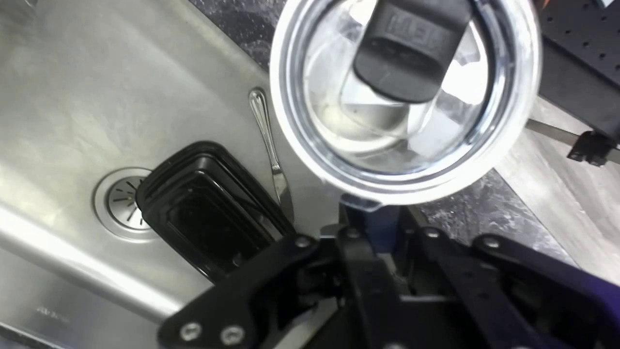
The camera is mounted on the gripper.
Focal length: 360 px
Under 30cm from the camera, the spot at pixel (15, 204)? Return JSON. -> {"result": false}
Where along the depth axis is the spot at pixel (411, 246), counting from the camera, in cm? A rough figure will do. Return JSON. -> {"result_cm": 13}
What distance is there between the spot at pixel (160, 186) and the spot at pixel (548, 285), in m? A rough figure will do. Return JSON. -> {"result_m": 0.45}
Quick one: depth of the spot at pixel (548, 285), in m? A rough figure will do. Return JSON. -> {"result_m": 0.10}
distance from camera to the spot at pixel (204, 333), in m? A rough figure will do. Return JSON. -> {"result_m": 0.08}
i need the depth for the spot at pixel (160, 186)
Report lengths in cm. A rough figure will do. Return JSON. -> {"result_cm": 46}
